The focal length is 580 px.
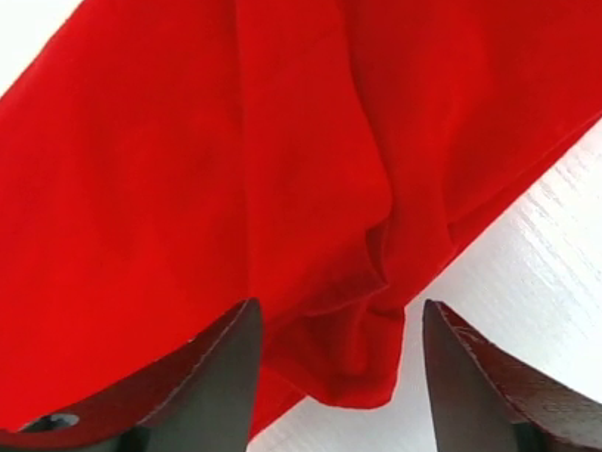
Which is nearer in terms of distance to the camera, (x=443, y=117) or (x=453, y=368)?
(x=453, y=368)

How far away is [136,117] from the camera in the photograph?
0.219 m

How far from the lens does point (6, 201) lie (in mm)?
241

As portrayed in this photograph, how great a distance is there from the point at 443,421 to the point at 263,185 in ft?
0.351

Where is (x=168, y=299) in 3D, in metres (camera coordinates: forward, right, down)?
(0.222, -0.049, 0.028)

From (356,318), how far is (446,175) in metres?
0.056

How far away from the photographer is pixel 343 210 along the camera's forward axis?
0.617ft

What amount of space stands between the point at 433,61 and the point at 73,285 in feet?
0.525

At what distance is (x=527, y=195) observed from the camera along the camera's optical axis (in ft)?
0.622

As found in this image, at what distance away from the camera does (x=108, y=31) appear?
221 millimetres

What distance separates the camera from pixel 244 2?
19.9 cm

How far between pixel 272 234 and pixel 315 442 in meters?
0.079

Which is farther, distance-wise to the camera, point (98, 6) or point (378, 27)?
point (98, 6)

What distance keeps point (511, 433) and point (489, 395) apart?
1.6 centimetres

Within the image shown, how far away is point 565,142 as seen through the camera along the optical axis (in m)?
0.183

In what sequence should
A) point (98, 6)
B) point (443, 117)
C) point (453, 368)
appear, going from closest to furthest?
point (453, 368) → point (443, 117) → point (98, 6)

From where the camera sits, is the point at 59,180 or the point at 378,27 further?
the point at 59,180

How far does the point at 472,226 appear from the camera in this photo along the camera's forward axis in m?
0.192

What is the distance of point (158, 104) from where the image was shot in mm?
216

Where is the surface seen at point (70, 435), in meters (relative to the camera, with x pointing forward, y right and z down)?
(0.068, -0.027, 0.024)

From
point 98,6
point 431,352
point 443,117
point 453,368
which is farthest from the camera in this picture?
point 98,6

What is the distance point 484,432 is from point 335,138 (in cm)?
12.5

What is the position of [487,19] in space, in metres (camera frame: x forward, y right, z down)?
(0.181, 0.059, -0.065)
